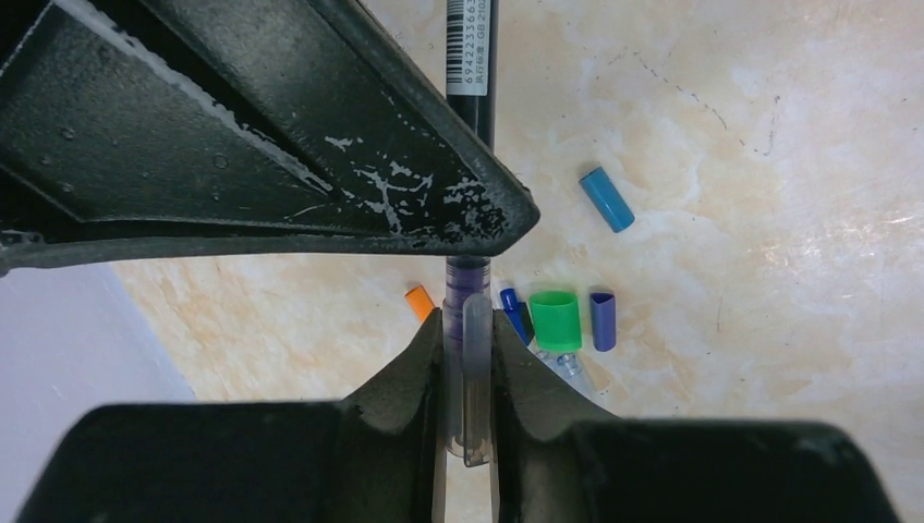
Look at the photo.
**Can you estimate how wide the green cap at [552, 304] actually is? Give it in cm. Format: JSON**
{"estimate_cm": 2.4}

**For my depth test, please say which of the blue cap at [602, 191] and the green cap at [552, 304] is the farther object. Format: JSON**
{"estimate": "green cap"}

